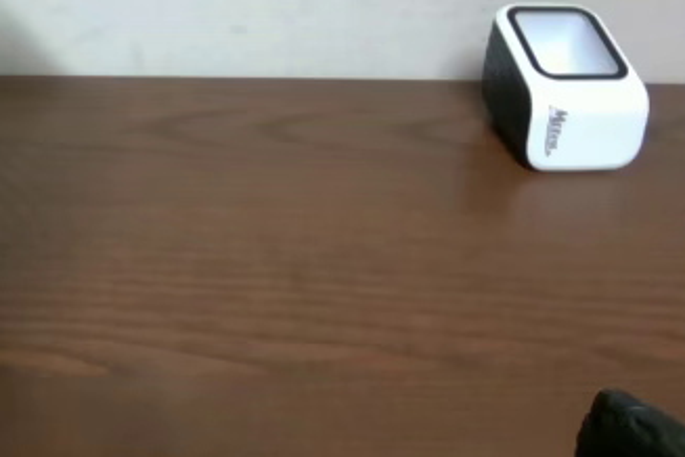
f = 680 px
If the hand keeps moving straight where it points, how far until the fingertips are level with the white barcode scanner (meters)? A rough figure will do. 0.38 m
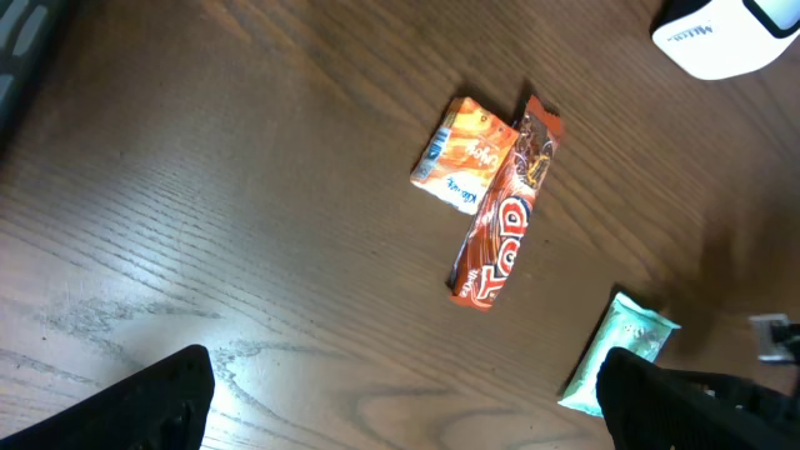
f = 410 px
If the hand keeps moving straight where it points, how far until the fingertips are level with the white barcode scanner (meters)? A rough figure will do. 0.28 m
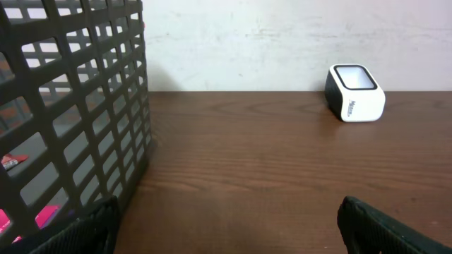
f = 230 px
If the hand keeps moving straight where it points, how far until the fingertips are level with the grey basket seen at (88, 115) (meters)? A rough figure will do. 0.10 m
